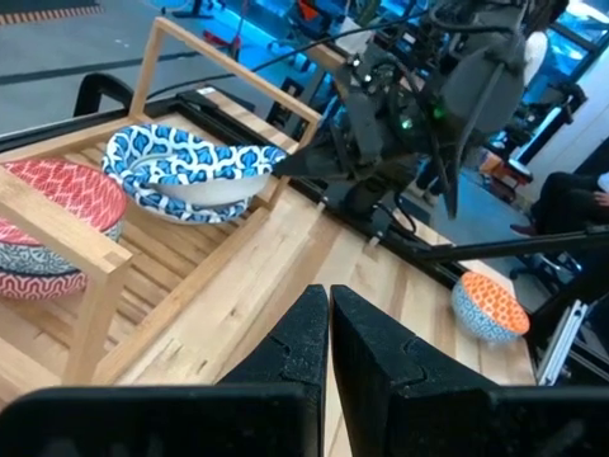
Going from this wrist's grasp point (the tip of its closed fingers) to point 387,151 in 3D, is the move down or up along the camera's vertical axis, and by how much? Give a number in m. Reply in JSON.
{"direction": "up", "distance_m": 0.097}

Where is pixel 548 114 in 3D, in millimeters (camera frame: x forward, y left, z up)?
(2112, -1236, 575)

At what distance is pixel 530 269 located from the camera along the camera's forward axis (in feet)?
11.830

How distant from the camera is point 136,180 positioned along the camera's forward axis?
44.6 cm

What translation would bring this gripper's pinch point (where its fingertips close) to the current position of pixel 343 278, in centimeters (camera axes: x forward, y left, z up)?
(49.0, -5.0, -5.3)

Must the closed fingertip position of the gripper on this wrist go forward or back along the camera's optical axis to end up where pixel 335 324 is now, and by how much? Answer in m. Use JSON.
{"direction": "back", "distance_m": 0.021}

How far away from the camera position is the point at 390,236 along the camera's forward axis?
2.416ft

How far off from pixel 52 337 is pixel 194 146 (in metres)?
0.260

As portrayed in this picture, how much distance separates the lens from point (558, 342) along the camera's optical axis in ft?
2.170

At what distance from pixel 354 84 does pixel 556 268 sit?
372.5 centimetres

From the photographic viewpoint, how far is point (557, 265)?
3478 mm

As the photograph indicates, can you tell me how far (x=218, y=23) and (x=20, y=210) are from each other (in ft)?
17.405

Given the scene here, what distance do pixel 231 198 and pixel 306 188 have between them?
0.968ft

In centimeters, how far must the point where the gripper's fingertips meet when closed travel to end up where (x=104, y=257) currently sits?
13.9

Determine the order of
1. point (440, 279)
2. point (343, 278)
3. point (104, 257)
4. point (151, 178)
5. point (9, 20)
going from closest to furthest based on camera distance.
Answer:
point (104, 257) → point (151, 178) → point (343, 278) → point (440, 279) → point (9, 20)

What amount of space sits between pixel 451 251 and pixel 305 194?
27.3 centimetres

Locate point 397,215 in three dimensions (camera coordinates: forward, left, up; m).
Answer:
(0.828, -0.186, 0.027)

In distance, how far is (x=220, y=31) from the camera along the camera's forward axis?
15.426ft

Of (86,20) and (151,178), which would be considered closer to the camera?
(151,178)

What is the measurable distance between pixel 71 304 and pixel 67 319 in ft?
0.056

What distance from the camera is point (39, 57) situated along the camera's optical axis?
248.4cm

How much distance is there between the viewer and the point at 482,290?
0.667 m

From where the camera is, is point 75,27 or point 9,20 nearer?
point 9,20

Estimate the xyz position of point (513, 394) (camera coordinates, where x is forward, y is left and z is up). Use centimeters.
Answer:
(3.5, -1.8, -1.4)

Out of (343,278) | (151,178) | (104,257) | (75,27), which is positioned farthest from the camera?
(75,27)

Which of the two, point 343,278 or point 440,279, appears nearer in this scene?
point 343,278

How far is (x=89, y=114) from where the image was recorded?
63.2cm
